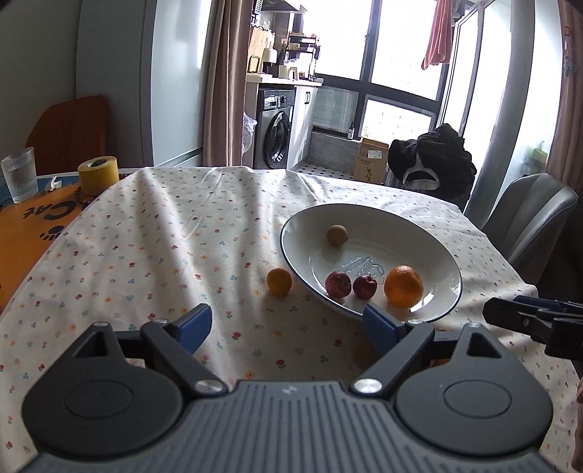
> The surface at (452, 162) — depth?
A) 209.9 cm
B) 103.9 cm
B)
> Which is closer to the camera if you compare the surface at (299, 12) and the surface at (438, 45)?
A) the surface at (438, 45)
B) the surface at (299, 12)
A)
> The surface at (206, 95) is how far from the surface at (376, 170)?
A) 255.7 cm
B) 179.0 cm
B)
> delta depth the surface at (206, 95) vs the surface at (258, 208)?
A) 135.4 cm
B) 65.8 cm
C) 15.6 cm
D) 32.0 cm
B)
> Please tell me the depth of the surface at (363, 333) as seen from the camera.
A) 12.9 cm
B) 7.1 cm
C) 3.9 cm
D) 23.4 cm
D)
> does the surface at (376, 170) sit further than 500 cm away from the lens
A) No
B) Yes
A)
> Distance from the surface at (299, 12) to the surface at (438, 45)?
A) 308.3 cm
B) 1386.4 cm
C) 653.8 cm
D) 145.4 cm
D)
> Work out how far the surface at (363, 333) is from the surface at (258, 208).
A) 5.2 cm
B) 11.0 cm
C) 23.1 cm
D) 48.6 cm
C)
